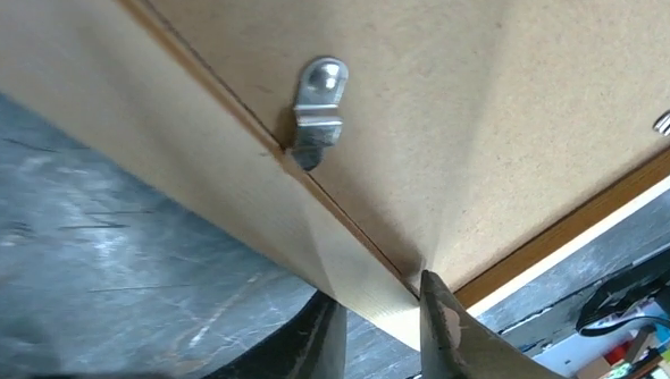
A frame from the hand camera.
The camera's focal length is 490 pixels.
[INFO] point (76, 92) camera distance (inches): 2.9
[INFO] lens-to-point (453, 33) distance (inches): 3.5
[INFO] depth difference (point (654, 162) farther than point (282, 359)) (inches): 3.3
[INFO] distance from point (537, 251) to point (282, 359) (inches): 5.0
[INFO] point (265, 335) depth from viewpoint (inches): 6.3
